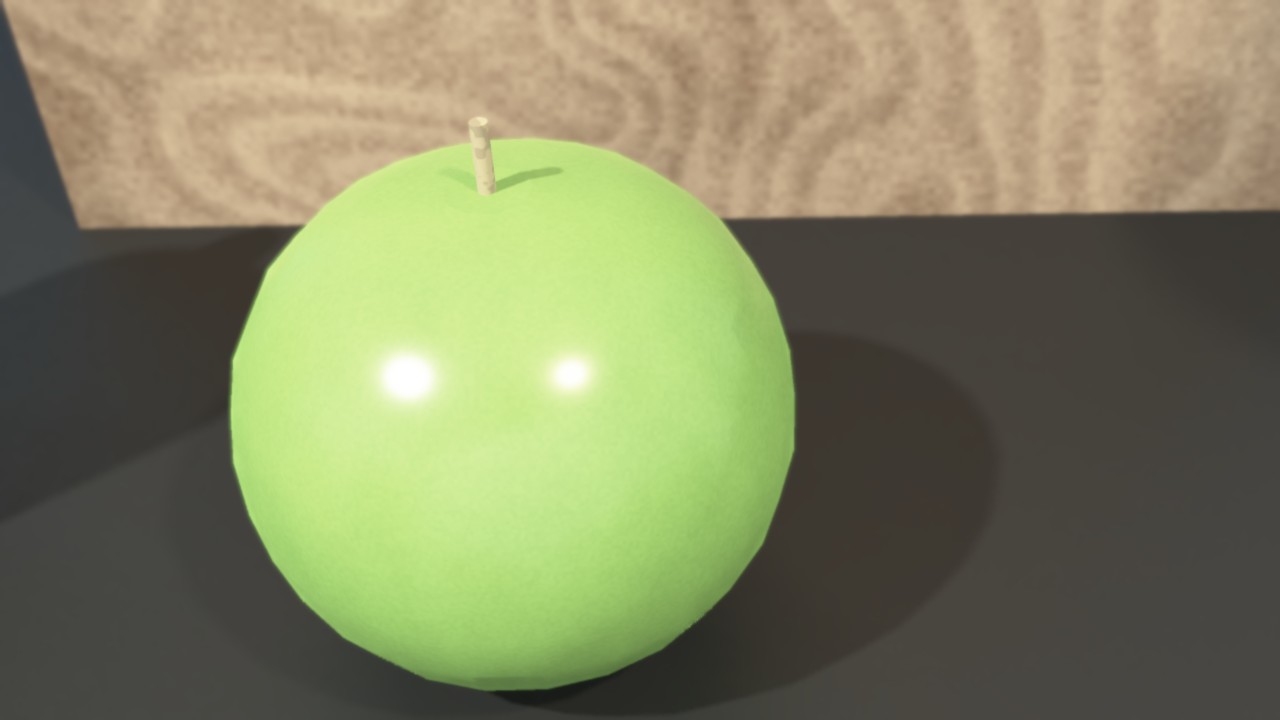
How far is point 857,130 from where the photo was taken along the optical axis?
0.309m

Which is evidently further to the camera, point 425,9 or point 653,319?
point 425,9

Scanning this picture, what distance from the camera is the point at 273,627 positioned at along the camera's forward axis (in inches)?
9.30

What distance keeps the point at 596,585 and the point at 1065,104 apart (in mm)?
170

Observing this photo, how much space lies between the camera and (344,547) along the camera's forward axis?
7.30 inches

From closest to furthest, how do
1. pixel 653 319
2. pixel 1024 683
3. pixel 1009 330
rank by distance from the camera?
pixel 653 319
pixel 1024 683
pixel 1009 330

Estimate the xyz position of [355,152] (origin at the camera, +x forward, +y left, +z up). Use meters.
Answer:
(0.319, 0.062, 0.045)

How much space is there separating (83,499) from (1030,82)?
0.657ft

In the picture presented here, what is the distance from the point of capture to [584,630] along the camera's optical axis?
0.189m

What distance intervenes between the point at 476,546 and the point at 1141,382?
147 mm

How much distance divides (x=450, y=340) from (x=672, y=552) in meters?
0.039

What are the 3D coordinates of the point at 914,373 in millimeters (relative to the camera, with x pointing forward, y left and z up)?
(278, -52, -3)

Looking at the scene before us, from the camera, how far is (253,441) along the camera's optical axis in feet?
0.633

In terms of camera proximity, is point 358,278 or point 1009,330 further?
point 1009,330

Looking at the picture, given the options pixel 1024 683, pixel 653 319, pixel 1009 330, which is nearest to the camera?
pixel 653 319

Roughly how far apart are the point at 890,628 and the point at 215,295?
162mm

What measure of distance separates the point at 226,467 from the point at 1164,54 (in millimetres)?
199

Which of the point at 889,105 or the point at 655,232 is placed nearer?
the point at 655,232

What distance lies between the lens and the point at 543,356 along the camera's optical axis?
0.585 feet

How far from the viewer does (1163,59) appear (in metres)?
0.295

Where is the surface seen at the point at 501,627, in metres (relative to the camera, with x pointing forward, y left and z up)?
(0.187, 0.018, -0.034)

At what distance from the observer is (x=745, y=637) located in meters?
0.229

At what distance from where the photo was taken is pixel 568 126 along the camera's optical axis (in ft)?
1.024
